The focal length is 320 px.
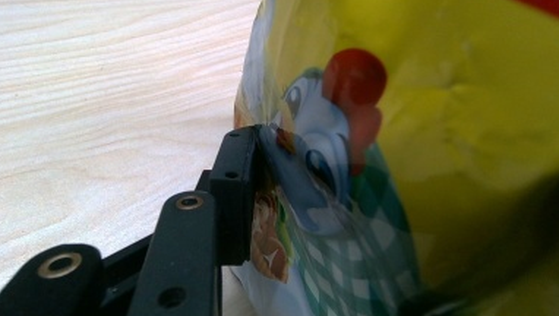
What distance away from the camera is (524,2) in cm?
4.0

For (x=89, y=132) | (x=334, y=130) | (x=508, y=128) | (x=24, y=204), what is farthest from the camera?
(x=89, y=132)

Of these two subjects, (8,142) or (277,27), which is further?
(8,142)

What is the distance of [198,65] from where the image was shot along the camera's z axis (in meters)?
0.200

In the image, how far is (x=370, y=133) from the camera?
5.7 cm

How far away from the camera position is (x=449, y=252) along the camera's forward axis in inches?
1.90

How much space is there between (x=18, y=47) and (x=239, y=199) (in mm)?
180

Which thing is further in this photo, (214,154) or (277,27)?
(214,154)

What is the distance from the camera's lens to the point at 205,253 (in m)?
0.059

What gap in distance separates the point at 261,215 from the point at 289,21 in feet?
0.180

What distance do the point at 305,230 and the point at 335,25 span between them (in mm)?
46

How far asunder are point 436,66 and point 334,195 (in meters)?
0.030

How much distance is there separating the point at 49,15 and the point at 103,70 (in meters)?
0.068

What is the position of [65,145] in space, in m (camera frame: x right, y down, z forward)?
(-0.096, -0.006, 0.140)

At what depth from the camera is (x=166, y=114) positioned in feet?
0.542

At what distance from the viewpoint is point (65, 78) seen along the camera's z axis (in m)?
0.166

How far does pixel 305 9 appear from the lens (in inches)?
2.73

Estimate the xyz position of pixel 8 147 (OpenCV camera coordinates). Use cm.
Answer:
(-11.6, -0.5, 13.3)

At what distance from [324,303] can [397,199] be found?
3.5 cm

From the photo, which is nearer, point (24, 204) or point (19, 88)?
point (24, 204)

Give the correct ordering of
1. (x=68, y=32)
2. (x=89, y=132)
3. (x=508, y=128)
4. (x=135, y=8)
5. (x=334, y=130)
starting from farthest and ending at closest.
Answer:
(x=135, y=8)
(x=68, y=32)
(x=89, y=132)
(x=334, y=130)
(x=508, y=128)

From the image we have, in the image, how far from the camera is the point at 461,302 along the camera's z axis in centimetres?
5.0

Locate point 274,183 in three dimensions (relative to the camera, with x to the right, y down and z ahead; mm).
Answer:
(-1, 7, 88)
